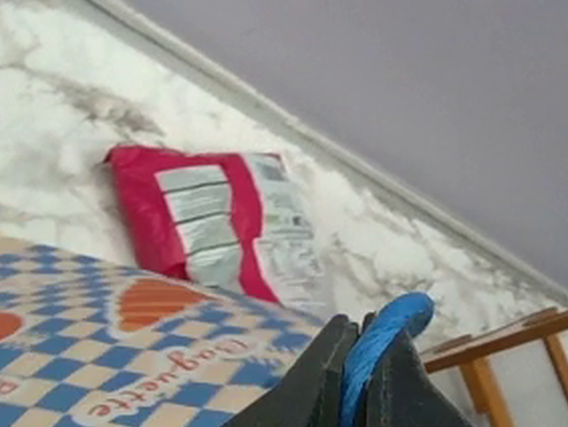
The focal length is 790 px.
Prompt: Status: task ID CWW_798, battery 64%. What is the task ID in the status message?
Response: The task ID is CWW_798.

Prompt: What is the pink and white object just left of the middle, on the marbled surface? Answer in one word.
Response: Packet

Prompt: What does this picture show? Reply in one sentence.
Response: A pink and white packet lies on a white marbled surface behind a blue and beige checked item printed with the word Baguette, with a dark gripper and something bright blue at the bottom.

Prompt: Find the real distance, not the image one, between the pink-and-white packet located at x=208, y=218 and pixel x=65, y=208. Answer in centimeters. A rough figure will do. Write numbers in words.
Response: eleven centimetres

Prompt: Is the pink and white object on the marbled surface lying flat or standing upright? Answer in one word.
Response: Flat

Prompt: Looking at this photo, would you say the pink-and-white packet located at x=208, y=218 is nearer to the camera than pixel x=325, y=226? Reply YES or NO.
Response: YES

